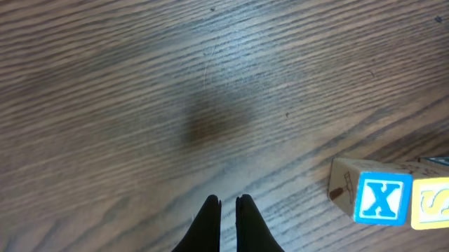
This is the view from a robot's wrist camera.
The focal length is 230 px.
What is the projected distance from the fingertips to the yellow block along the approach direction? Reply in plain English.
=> For the fingertips to be even with the yellow block, the arm must advance 2.6 cm.
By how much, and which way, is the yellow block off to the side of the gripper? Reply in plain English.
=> The side-to-side move that centers the gripper on the yellow block is 11.5 cm right.
